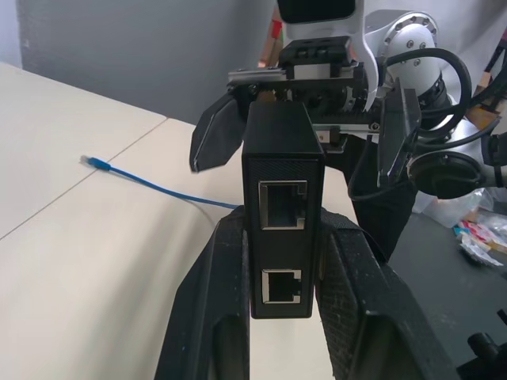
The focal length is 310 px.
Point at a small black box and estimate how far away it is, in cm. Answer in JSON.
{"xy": [283, 164], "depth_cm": 7.4}
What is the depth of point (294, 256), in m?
0.083
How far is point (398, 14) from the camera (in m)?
0.250
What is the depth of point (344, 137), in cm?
17.6
